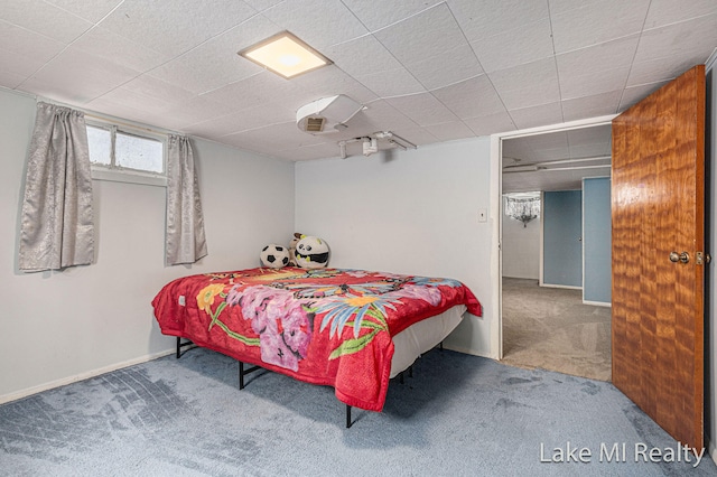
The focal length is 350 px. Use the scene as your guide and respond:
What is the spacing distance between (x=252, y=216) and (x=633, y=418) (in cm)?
377

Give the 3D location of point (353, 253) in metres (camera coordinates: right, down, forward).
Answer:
(-0.06, 0.18, 4.17)

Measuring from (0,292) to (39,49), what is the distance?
1.63m

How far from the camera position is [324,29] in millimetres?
1591

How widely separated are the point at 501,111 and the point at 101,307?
3.54 meters

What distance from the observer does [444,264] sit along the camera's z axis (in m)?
3.53

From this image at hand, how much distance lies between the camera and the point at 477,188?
3.34 meters

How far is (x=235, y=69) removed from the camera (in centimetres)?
201

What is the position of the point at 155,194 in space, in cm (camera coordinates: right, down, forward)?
(-186, -40, 317)

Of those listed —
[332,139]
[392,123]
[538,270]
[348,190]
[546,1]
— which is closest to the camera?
[546,1]

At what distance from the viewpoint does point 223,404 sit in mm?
2334

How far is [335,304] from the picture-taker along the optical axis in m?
2.19

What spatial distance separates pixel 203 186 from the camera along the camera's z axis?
354 centimetres

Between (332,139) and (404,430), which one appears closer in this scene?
(404,430)

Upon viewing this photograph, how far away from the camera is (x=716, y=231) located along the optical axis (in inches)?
70.1

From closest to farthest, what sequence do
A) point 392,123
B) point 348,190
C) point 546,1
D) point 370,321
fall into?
point 546,1
point 370,321
point 392,123
point 348,190

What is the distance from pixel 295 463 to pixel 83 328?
2137 millimetres

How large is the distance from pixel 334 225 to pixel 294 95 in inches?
83.1

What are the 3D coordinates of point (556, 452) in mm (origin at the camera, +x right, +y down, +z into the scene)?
(1041, 1129, 1824)

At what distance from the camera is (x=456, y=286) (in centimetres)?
309

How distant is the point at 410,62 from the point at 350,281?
189 centimetres

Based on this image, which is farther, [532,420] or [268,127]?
[268,127]

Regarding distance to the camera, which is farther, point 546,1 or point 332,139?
point 332,139
